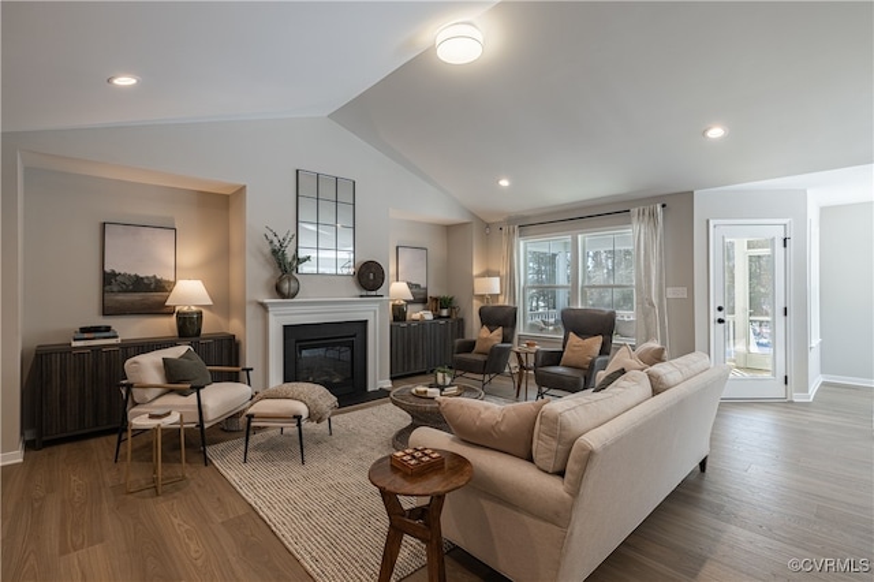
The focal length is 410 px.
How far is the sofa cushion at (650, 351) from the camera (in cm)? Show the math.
Edge pixels: (637, 358), (665, 347)
Real size ~ 22.2 cm
Apparent size = sqrt((665 - 637)**2 + (358 - 347)**2) = 30 px
Depth = focal length * real size / apparent size = 410 * 22.2 / 30 = 303.4 cm
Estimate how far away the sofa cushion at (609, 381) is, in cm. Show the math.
Edge pixels: (592, 392), (623, 367)
Real size ~ 25.7 cm
Apparent size = sqrt((623 - 592)**2 + (392 - 367)**2) = 40 px
Depth = focal length * real size / apparent size = 410 * 25.7 / 40 = 263.4 cm
